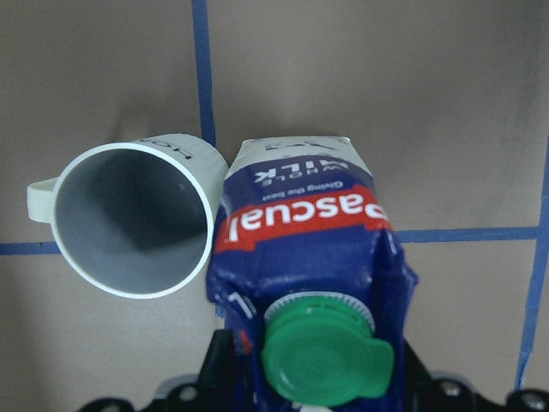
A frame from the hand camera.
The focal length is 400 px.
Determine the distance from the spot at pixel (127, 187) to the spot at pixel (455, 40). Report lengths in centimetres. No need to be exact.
approximately 24 centimeters

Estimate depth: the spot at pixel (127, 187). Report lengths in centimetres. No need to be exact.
approximately 28 centimeters

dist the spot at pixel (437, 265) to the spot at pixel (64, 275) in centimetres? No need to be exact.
approximately 29 centimeters

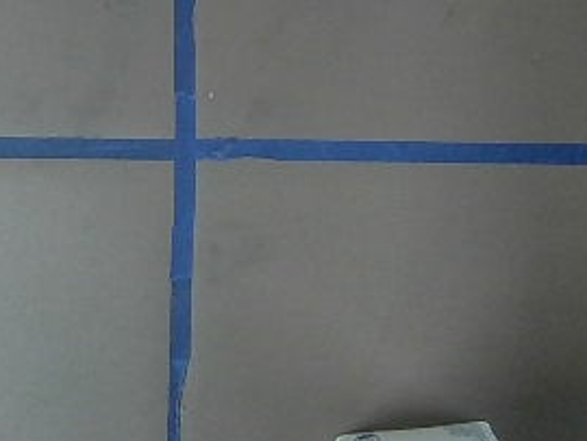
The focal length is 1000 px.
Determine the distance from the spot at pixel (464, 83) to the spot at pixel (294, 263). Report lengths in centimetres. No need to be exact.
approximately 12 centimeters

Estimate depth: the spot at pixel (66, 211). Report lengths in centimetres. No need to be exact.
approximately 47 centimeters

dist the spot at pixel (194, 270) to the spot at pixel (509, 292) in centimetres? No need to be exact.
approximately 15 centimeters

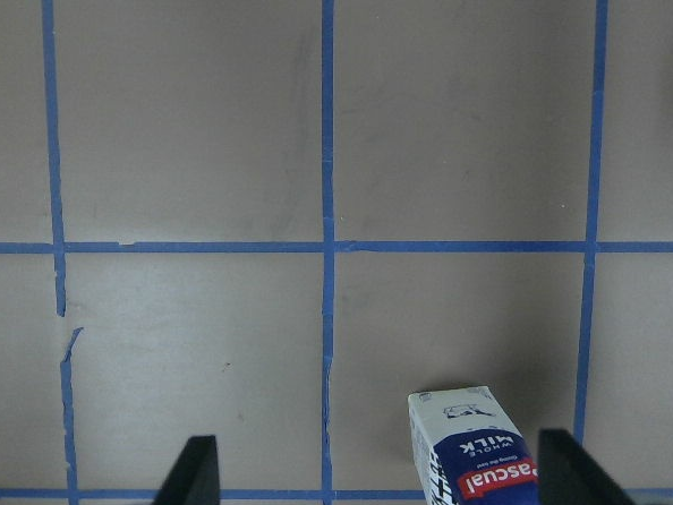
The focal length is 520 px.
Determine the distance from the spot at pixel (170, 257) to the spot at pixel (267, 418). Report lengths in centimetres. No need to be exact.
approximately 18 centimeters

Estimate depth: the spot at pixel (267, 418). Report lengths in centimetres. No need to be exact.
approximately 49 centimeters

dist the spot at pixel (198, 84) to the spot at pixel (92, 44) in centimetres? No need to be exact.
approximately 10 centimeters

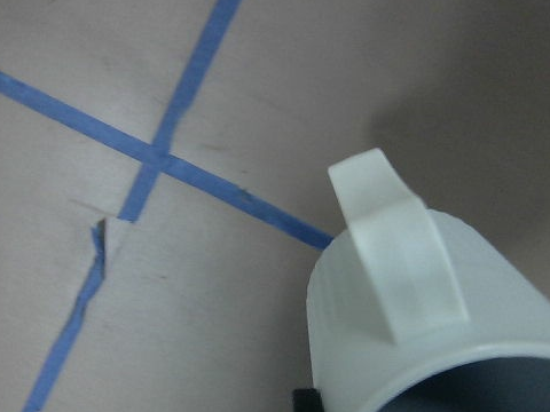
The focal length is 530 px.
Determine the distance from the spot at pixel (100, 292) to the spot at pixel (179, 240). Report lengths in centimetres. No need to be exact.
approximately 6 centimeters

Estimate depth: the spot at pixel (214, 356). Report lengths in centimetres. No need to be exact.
approximately 31 centimeters

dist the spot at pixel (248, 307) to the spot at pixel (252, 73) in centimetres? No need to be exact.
approximately 13 centimeters

